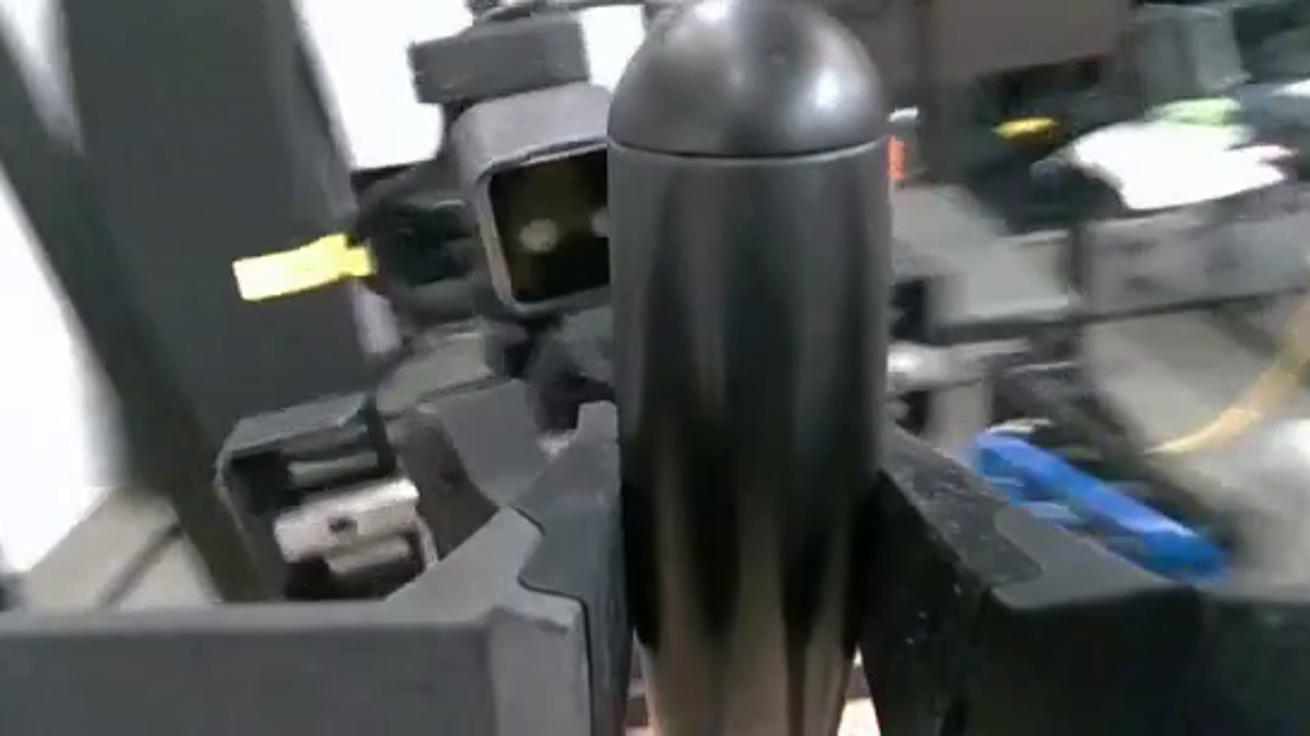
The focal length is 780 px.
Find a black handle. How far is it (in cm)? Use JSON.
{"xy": [704, 509], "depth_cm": 7.3}
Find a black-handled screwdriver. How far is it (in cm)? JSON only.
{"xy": [744, 233], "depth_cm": 6.4}
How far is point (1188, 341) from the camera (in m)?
2.606
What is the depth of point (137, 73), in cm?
262.6
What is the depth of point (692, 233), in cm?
6.4
